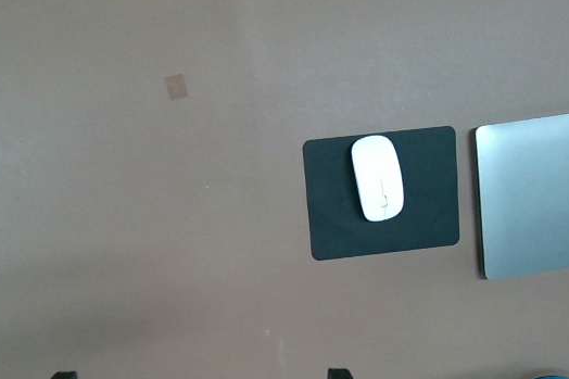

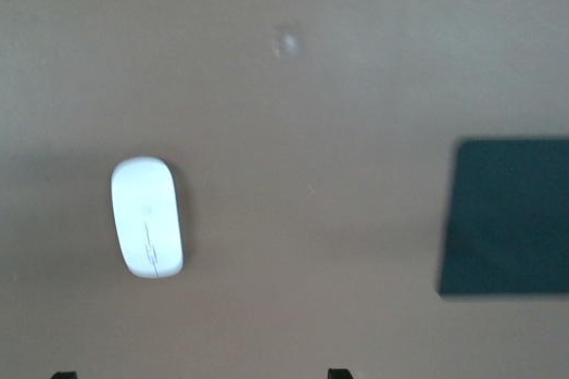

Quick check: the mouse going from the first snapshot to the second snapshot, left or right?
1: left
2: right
1
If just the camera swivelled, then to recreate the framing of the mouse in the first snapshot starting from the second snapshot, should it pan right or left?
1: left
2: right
1
